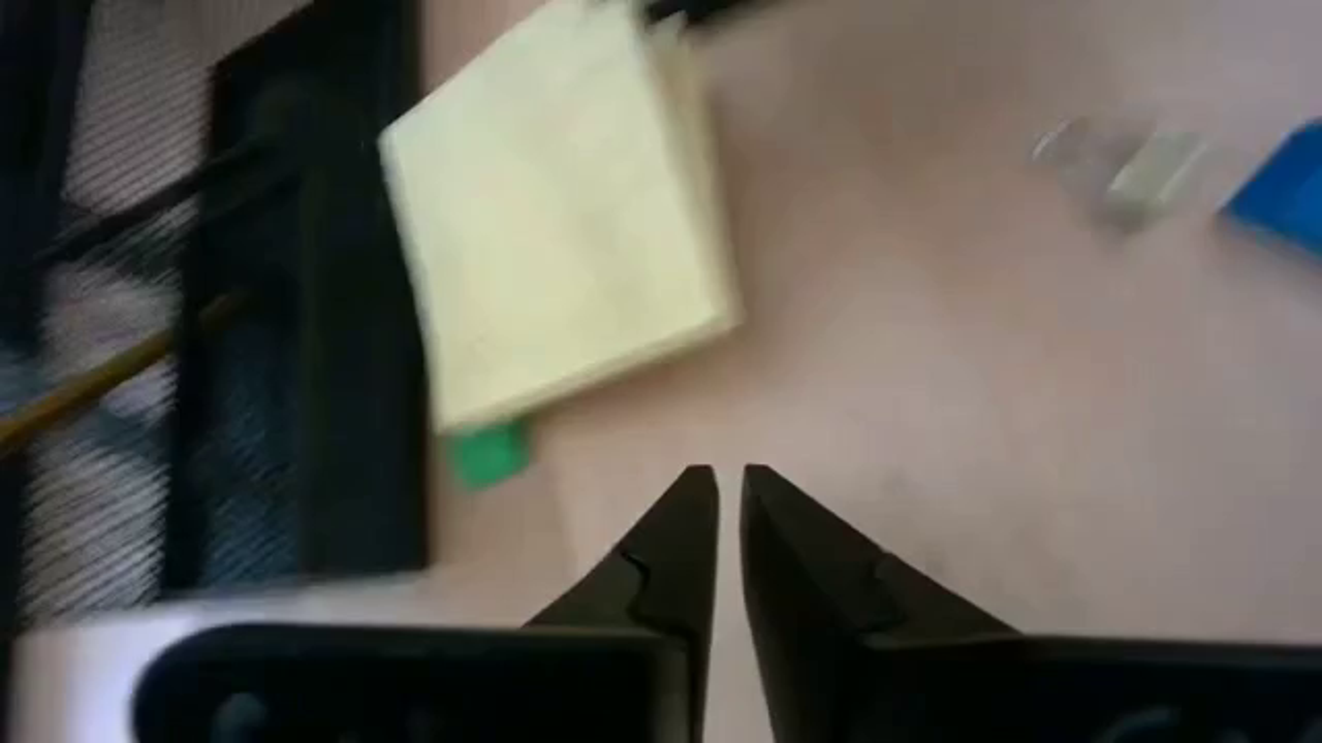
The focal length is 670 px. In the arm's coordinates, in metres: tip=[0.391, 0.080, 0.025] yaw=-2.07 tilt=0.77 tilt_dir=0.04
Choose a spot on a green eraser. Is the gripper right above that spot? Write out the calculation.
Green eraser: pixel (490, 453)
Going straight down, the gripper lands at: (788, 511)
Gap right in the image ≈ -0.074 m
Gap up in the image ≈ 0.017 m
Image right, in the arm's axes = (cos(yaw), sin(yaw)) = (cos(-2.07), sin(-2.07)) = (-0.479, -0.878)
Image up, in the arm's axes = (-sin(yaw), cos(yaw)) = (0.878, -0.479)
Move = gap right × image right + gap up × image up = -0.074 × (-0.479, -0.878) + 0.017 × (0.878, -0.479) = (0.050, 0.057) m
Target = tip + move = (0.391, 0.080) + (0.050, 0.057) = (0.441, 0.137) m
Length of the move = √(0.050² + 0.057²) = 0.076 m
Lined up (within 0.02 m)? 0.076 ≥ 0.02, so no
